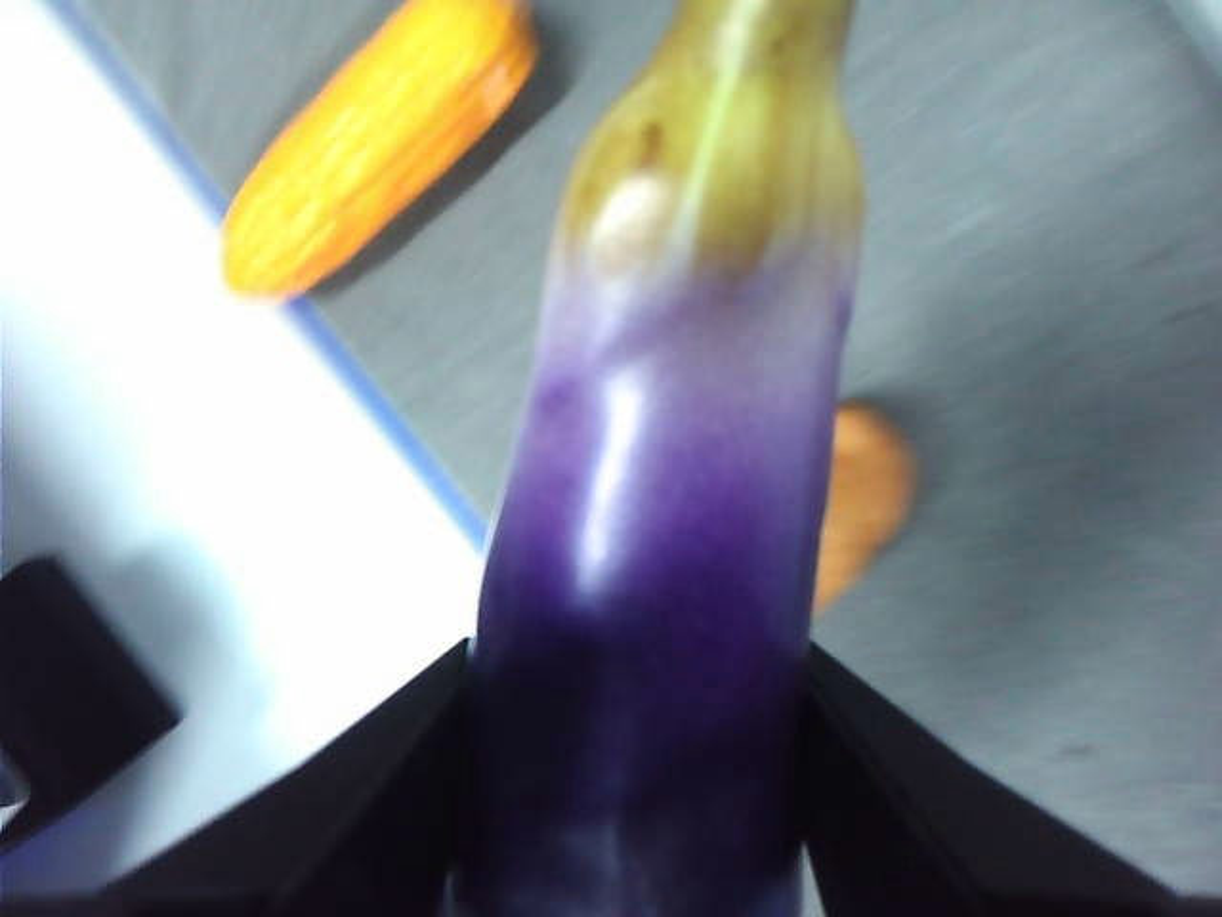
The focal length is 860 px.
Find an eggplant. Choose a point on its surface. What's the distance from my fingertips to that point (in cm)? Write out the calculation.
Where the fingertips would meet: at (633, 662), depth ≈ 12.3 cm
Eggplant: at (650, 497), depth ≈ 8.3 cm
Ahead = object depth - fingertip depth = 8.3 - 12.3 = -4.0 cm
Right of the fingertips ≈ 0.1 cm
Down from the fingertips ≈ -2.6 cm
Straight-line distance = sqrt(ahead^2 + right^2 + down^2) = sqrt((-4.0)^2 + 0.1^2 + (-2.6)^2) = 4.8 cm
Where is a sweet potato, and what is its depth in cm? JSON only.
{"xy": [863, 497], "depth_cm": 29.8}
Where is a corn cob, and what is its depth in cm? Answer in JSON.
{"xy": [373, 144], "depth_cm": 28.9}
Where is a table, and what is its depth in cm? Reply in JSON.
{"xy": [1032, 287], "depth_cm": 31.8}
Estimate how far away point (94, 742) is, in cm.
30.8
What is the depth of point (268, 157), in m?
0.299
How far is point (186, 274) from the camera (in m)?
0.329
